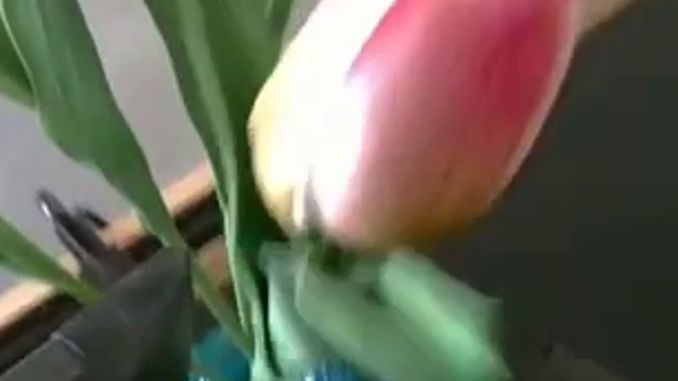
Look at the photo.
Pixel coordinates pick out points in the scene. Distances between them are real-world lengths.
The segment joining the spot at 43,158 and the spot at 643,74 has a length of 1572 mm.
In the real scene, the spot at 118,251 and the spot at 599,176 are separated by 252 mm, point to point.
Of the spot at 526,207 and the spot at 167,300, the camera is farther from the spot at 526,207.
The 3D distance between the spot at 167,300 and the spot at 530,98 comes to 47 mm.
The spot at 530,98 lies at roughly 84 mm from the camera.
